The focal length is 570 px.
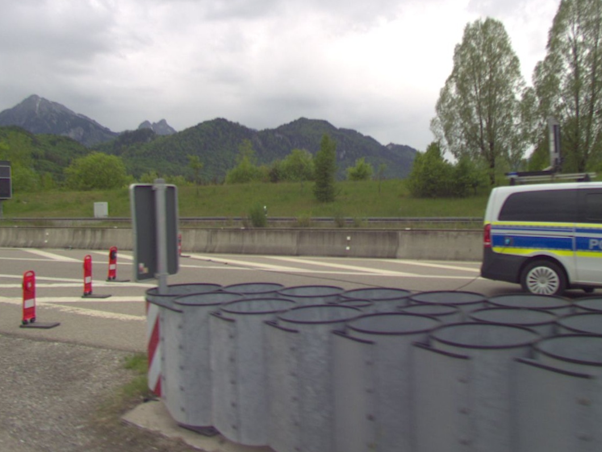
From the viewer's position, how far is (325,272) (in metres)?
13.9

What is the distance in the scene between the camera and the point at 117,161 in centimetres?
7288

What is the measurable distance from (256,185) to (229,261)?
44366 mm

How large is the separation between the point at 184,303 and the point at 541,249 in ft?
18.9

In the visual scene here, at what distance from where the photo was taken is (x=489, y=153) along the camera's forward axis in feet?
142

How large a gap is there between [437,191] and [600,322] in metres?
35.0

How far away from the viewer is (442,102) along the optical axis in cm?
4715

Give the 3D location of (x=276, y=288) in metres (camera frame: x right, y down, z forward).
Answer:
(-0.47, 1.18, 11.01)

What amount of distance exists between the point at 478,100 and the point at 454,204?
29.5 ft

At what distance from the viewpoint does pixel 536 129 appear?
133 feet

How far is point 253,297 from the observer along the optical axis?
9796 mm

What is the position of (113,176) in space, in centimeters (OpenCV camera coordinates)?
(-2313, -594, 7022)

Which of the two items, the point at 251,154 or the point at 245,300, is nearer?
the point at 245,300

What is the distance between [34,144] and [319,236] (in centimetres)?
6634

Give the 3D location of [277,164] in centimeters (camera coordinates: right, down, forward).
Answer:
(-261, -680, 6392)

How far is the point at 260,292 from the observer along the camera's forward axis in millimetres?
10427

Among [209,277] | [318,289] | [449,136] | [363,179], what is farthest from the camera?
[363,179]

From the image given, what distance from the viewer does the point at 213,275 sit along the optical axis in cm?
1341

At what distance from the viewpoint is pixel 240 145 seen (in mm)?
67681

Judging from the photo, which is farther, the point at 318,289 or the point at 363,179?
the point at 363,179

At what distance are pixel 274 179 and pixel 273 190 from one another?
30.4 feet

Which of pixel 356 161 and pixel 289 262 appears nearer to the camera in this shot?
pixel 289 262

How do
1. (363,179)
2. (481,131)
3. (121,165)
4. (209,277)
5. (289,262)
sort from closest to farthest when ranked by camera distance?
(209,277) → (289,262) → (481,131) → (363,179) → (121,165)
